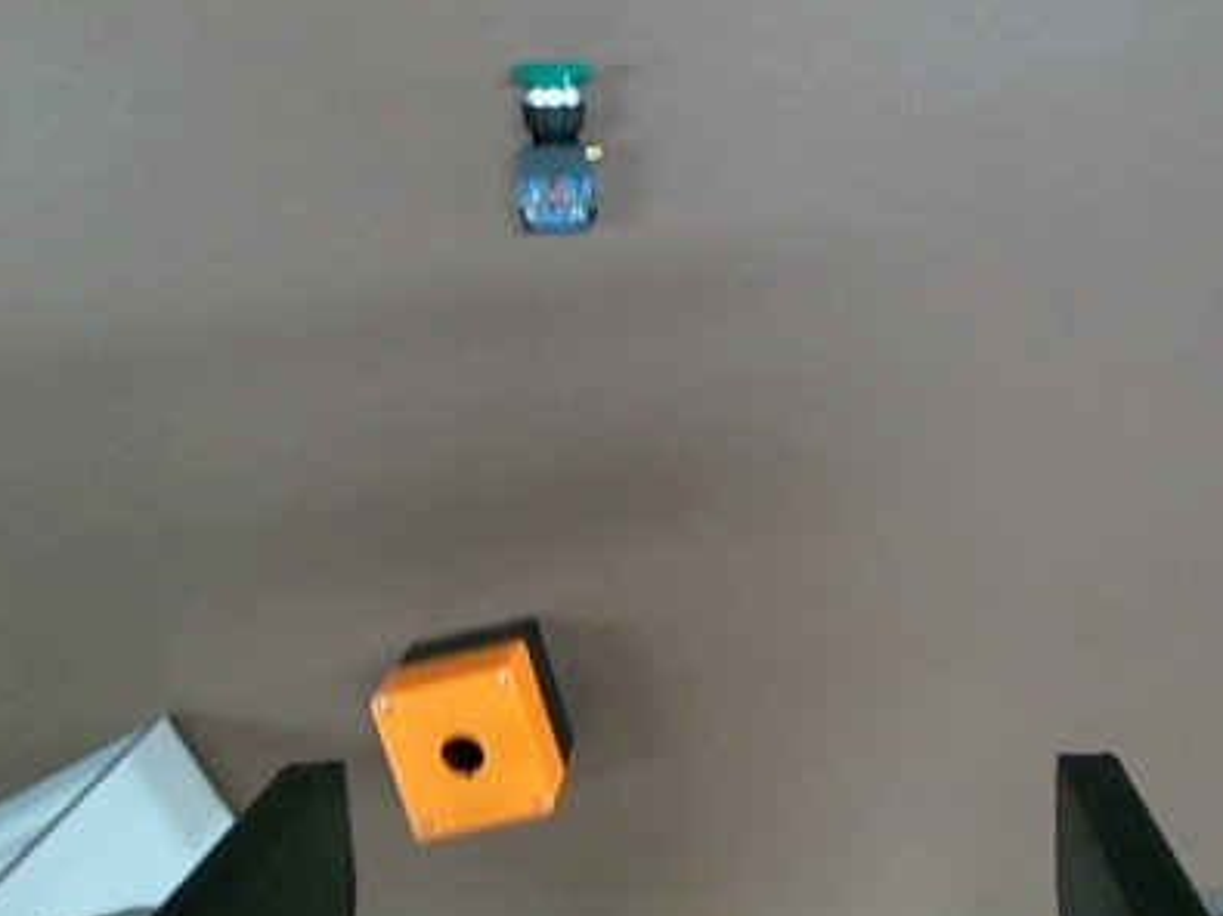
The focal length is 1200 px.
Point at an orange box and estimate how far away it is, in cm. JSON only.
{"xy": [472, 716], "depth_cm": 57.9}
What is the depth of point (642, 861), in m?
0.660
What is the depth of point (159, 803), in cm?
60.2
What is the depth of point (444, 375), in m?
0.609
